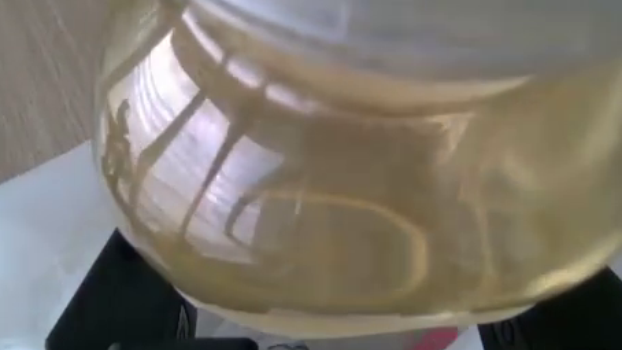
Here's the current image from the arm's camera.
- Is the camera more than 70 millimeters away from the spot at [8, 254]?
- yep
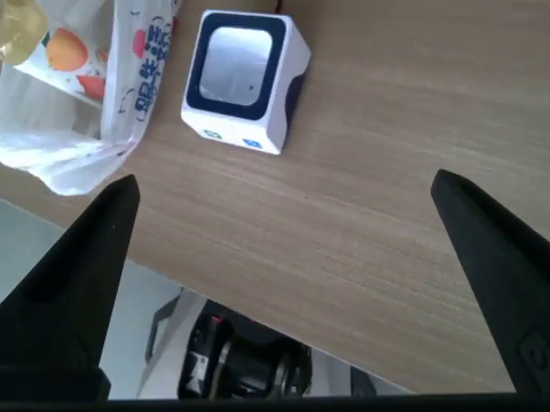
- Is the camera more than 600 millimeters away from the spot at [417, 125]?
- nope
